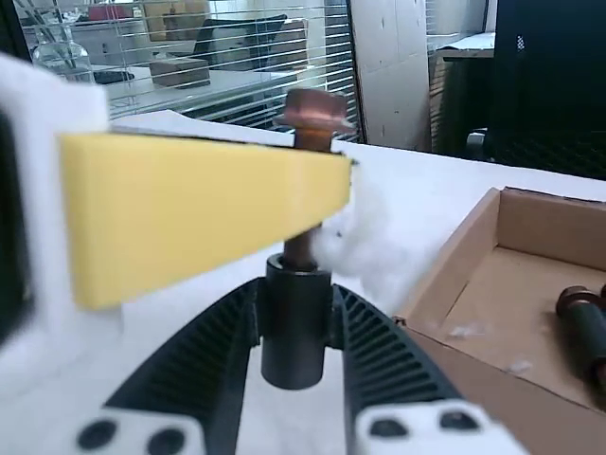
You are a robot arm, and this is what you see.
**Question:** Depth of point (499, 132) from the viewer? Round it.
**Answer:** Approximately 69 centimetres.

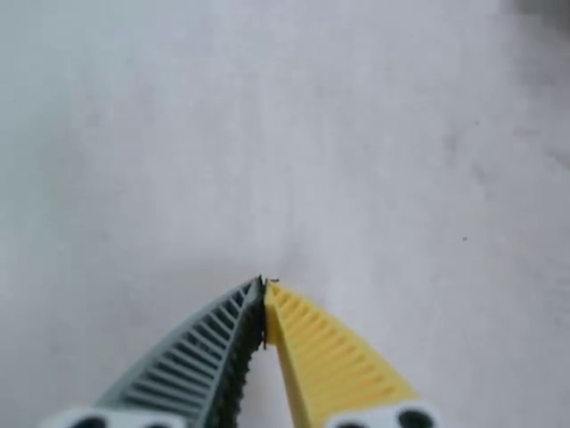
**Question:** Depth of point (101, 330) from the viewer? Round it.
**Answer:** Approximately 14 centimetres.

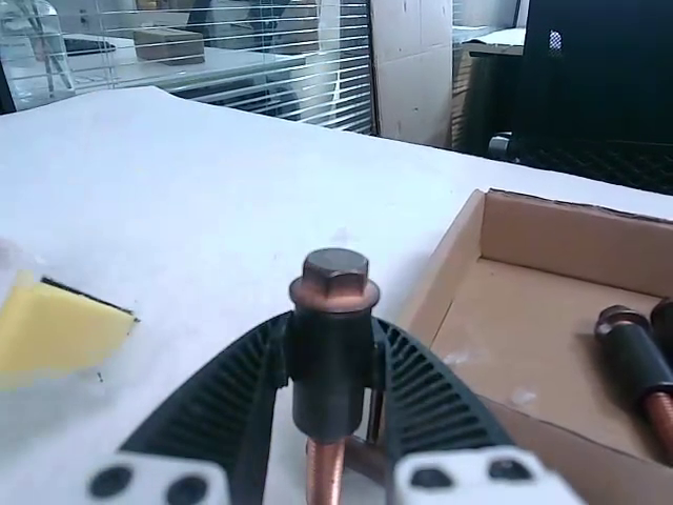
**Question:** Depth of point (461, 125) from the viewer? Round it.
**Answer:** Approximately 154 centimetres.

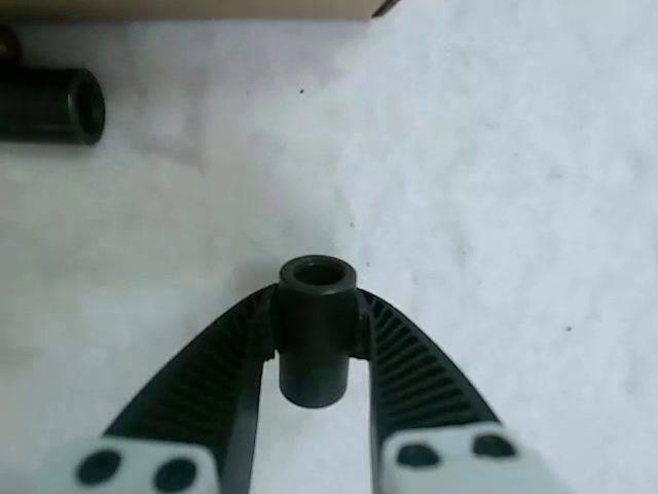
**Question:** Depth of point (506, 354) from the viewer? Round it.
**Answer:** Approximately 15 centimetres.

